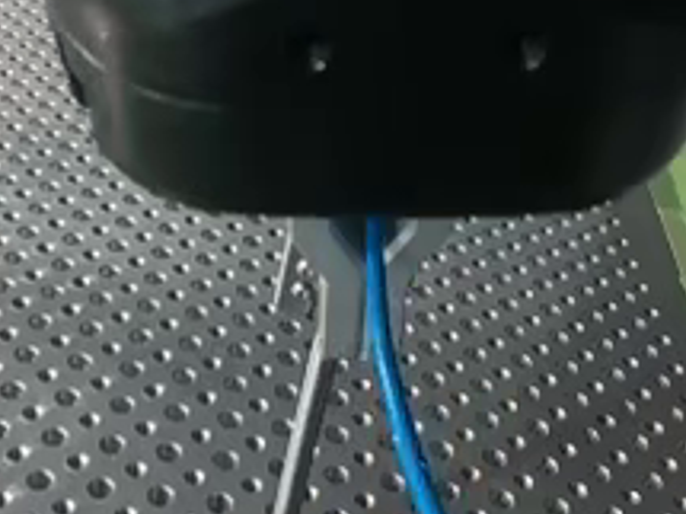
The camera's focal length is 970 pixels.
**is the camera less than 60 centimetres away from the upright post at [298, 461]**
Yes.

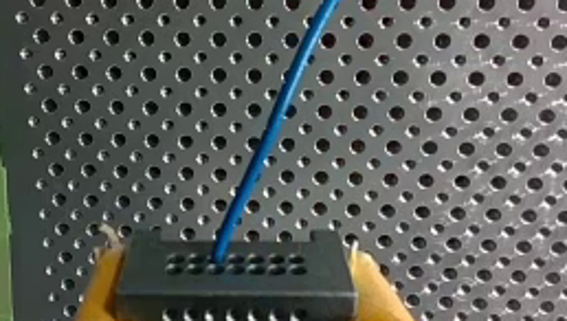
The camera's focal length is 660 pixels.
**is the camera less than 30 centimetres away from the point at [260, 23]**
No.

